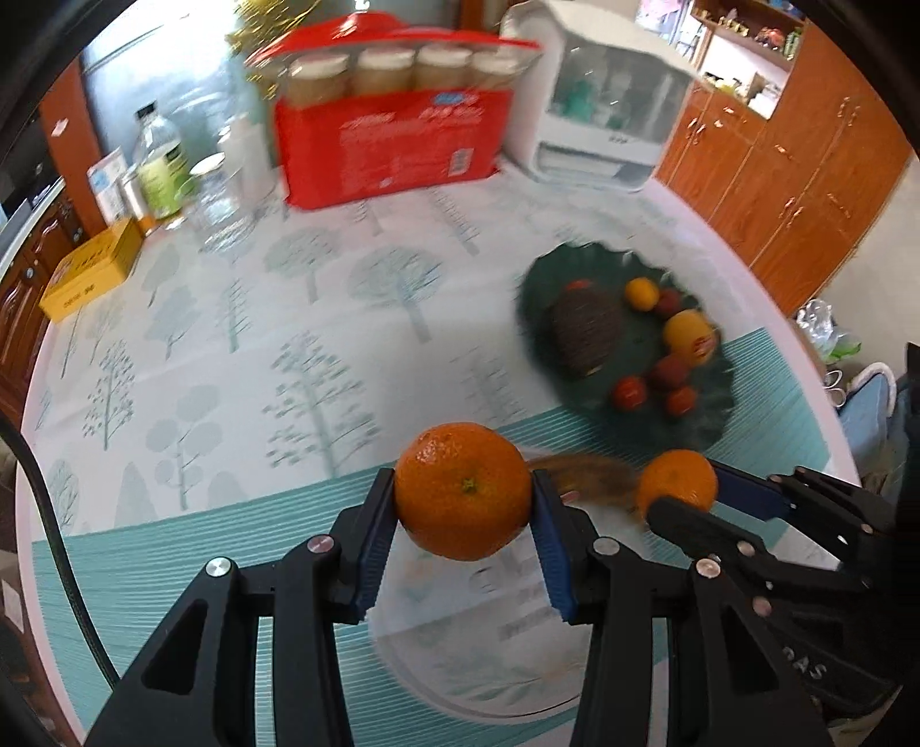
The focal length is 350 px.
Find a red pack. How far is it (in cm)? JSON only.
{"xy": [384, 104], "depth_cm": 27.0}
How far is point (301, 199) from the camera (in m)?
0.347
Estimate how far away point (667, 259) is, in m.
0.406
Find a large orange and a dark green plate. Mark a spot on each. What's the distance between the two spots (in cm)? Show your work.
Large orange: pixel (461, 478), depth ≈ 9.9 cm
Dark green plate: pixel (647, 426), depth ≈ 26.0 cm
Difference across the image ≈ 15.4 cm
Depth difference = 26.0 − 9.9 = 16.1 cm
Straight-line distance = √(difference across the image² + depth difference²) = √(15.4² + 16.1²) = 22.3 cm
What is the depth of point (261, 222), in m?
0.352
